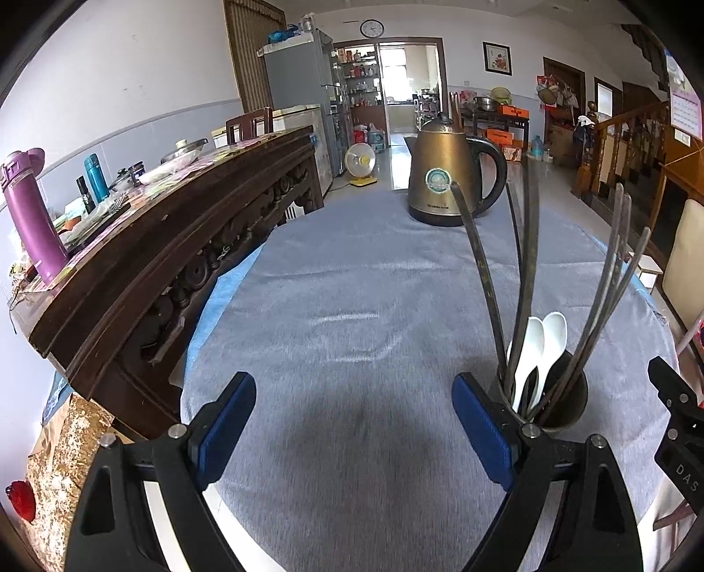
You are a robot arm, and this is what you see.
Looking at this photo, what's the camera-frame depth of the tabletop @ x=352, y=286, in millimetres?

406 millimetres

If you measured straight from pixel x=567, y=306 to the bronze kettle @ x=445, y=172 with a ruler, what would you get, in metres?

0.322 metres

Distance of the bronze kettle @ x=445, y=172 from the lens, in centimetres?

44.6 centimetres

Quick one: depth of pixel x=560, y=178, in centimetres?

259.1 centimetres

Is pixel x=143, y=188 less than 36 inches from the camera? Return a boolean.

true

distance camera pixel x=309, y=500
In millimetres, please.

194 millimetres

